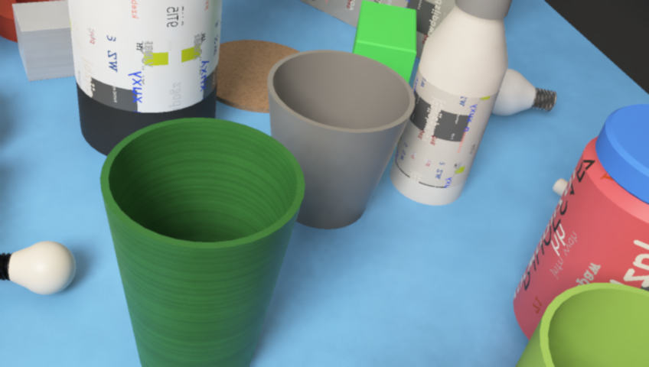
How do the bulb at x=521, y=95 and the cup at x=200, y=203 compare, which is closer to the camera? -> cup
How do the spot at x=491, y=138 and the spot at x=218, y=156 compare, which is closer to the camera? -> spot at x=218, y=156
How do the block at x=44, y=39 and the spot at x=620, y=357 compare, which is closer to the camera? -> spot at x=620, y=357
How do the spot at x=286, y=156 and the spot at x=17, y=280 compare, which is closer to the camera? -> spot at x=286, y=156
Where along the depth axis is the spot at x=236, y=366, counting from the camera? (in inches) Leave out the unit. -> 12
In this picture, how far from the camera is the spot at x=583, y=259? (in inches) Leave out the unit. -> 13
How far is it from the block at x=44, y=39 over to the spot at x=583, y=259? (in inches) Leave out the unit. -> 15
